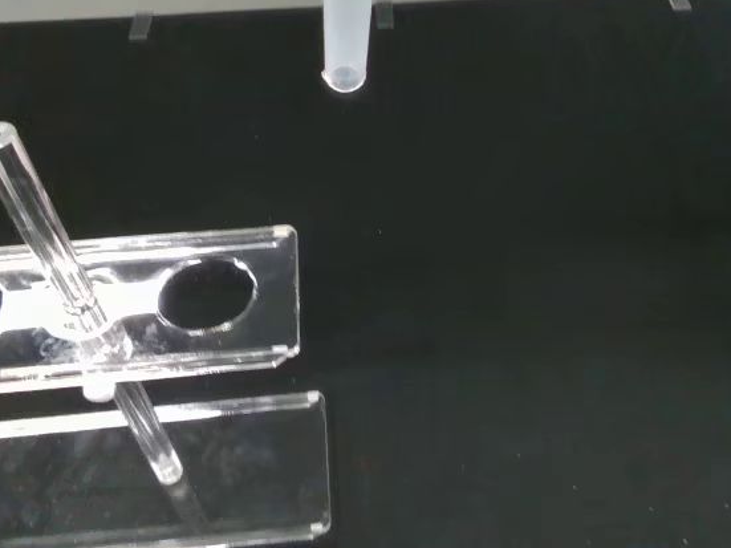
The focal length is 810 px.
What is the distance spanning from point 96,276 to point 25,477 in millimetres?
222

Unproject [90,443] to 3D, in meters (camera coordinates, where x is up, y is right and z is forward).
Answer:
(-0.110, -0.177, 0.530)

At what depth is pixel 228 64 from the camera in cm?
78.4

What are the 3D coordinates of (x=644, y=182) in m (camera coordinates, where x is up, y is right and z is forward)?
(0.075, 0.229, 0.665)

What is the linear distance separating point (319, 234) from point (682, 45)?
0.413 meters

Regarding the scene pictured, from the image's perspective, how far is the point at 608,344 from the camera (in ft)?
1.865

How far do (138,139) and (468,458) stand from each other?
1.340ft

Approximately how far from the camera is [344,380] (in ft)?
1.826

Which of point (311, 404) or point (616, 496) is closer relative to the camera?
point (616, 496)

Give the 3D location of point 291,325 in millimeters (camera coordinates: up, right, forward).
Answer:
(-23, -32, 354)

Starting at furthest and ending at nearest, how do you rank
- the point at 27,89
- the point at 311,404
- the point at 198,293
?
the point at 27,89, the point at 198,293, the point at 311,404

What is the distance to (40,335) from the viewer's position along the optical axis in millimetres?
360

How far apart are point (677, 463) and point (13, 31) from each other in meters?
0.732

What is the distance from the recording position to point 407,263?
2.035 feet

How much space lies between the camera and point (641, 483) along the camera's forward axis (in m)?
0.504

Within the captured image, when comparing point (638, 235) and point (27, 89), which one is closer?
point (638, 235)

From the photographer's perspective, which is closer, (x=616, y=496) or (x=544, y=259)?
(x=616, y=496)

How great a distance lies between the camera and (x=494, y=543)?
48.4cm

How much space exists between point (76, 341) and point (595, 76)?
1.855 ft

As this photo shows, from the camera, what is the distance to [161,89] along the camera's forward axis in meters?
0.763

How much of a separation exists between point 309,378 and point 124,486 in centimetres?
13.5

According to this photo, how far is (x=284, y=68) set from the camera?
778 millimetres

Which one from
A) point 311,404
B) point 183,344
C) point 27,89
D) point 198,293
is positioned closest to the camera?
point 183,344
